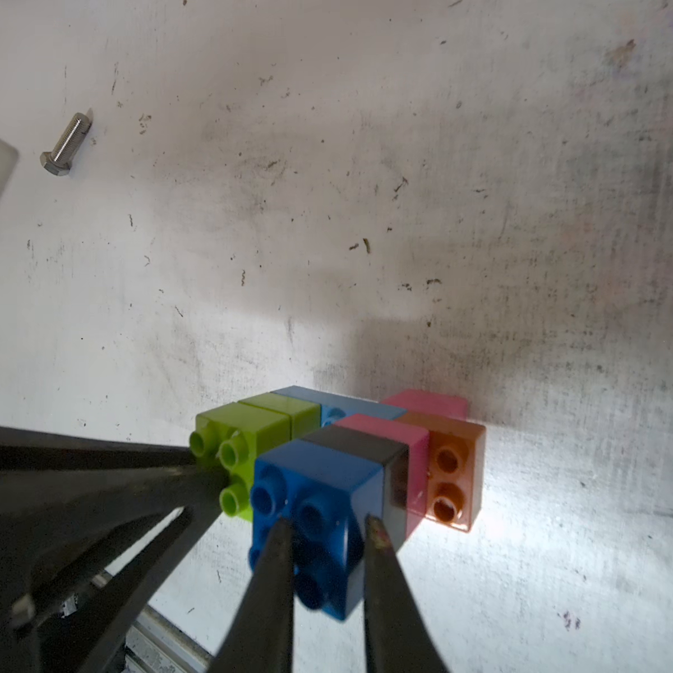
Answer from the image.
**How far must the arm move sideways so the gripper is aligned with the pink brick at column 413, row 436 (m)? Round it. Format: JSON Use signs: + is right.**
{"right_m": 0.03}

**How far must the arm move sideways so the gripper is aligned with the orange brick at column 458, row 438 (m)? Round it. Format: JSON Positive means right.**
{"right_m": 0.04}

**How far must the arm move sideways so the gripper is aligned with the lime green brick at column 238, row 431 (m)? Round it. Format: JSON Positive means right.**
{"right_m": -0.04}

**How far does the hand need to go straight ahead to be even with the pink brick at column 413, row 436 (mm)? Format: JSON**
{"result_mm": 39}

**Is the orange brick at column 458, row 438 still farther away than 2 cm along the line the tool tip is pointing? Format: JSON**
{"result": true}

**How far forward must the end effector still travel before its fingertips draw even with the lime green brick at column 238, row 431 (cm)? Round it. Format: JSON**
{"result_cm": 6}

